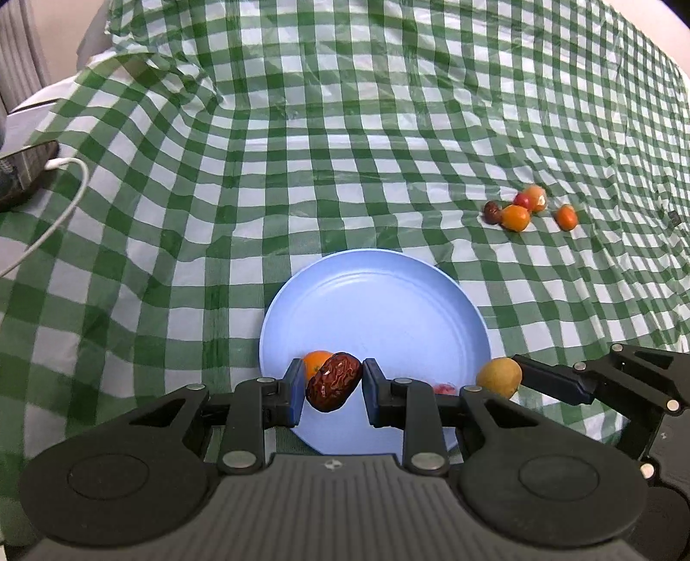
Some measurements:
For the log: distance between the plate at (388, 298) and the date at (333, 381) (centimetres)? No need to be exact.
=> 18
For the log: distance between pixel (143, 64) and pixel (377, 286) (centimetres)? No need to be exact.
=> 41
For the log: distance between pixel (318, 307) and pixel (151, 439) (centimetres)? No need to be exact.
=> 23
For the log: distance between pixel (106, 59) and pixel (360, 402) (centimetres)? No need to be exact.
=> 50
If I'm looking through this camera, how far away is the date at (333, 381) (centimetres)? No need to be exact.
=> 13
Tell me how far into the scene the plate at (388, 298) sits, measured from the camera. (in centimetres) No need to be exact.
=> 30
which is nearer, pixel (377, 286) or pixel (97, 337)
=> pixel (97, 337)
